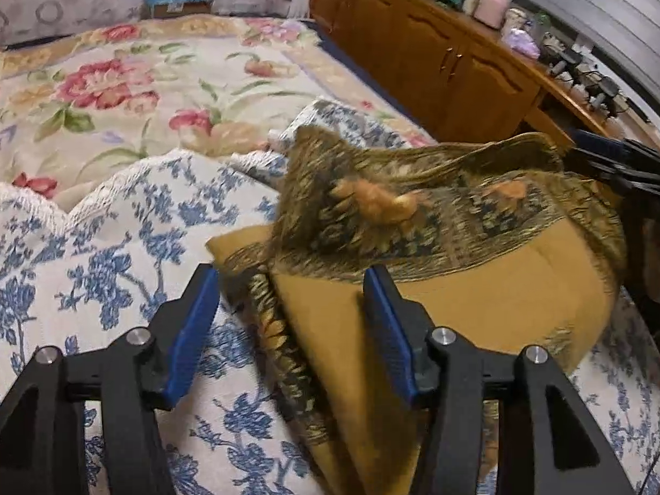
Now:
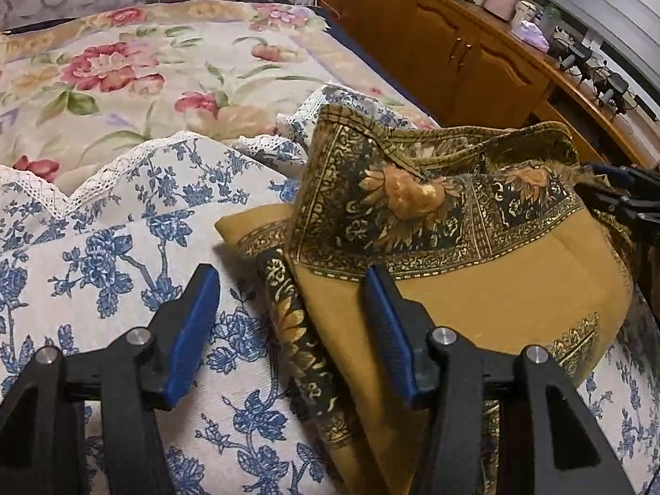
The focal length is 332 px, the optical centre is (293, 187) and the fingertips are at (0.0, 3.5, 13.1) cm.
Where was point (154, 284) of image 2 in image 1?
[151, 299]
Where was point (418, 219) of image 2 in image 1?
[392, 226]
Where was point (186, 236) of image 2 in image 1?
[180, 255]
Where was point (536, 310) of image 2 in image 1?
[513, 318]
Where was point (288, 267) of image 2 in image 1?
[270, 280]
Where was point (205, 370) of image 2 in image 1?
[198, 375]
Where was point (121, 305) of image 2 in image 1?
[121, 317]
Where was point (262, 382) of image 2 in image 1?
[250, 386]
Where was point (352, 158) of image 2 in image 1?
[322, 170]
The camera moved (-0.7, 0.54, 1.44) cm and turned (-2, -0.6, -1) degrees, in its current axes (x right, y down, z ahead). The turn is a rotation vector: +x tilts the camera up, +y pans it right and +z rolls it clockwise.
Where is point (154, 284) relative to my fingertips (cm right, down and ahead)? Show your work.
Match in image 1: (151, 299)
Lens distortion: too large to triangulate
Depth by eye ≈ 13.4 cm
Right of the camera ≈ -6.2 cm
Down from the camera ≈ 4.3 cm
From the fingertips = (right, down, depth) - fingertips = (-6.2, 4.3, 13.4) - (0.0, 3.5, 13.1) = (-6.2, 0.8, 0.3) cm
Is that point where the fingertips would close? no
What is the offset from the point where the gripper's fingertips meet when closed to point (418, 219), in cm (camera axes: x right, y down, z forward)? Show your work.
Match in image 1: (392, 226)
Lens distortion: too large to triangulate
Depth by eye ≈ 13.2 cm
Right of the camera ≈ 5.3 cm
Down from the camera ≈ 1.3 cm
From the fingertips = (right, down, depth) - fingertips = (5.3, 1.3, 13.2) - (0.0, 3.5, 13.1) = (5.3, -2.2, 0.1) cm
Is that point where the fingertips would close? no
